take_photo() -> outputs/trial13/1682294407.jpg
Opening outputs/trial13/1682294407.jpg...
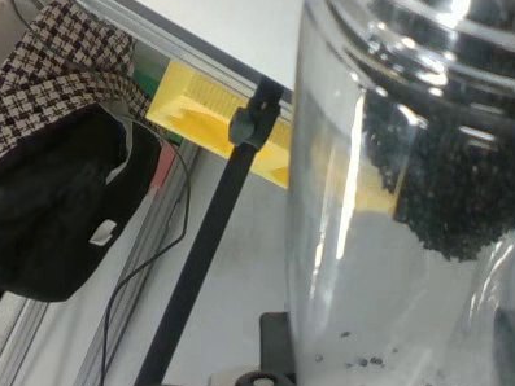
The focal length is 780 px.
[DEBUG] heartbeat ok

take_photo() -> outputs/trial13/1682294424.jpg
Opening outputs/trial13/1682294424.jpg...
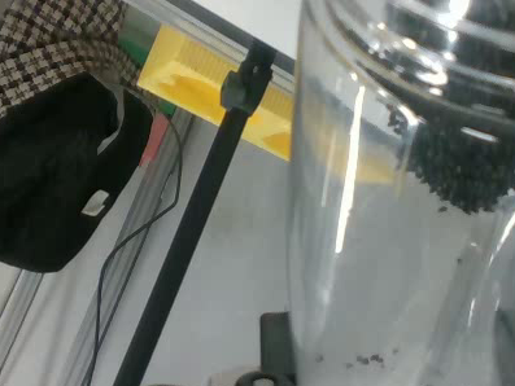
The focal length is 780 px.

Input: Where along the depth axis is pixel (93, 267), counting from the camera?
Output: 9ft
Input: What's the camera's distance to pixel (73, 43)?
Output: 4ft
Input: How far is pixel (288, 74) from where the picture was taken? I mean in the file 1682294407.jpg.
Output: 2ft
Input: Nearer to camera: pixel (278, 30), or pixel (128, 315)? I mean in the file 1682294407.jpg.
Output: pixel (278, 30)
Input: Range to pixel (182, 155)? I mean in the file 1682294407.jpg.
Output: 8ft
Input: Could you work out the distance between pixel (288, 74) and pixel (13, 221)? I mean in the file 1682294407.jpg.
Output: 2ft
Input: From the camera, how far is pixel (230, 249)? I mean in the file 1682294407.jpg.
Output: 6ft
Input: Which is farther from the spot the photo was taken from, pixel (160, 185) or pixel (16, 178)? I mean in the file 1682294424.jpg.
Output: pixel (160, 185)
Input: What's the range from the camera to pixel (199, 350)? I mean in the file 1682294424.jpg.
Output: 6ft
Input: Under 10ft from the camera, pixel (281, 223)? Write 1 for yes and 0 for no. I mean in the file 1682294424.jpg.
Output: 1
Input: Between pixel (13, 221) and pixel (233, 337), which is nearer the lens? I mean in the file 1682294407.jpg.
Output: pixel (13, 221)
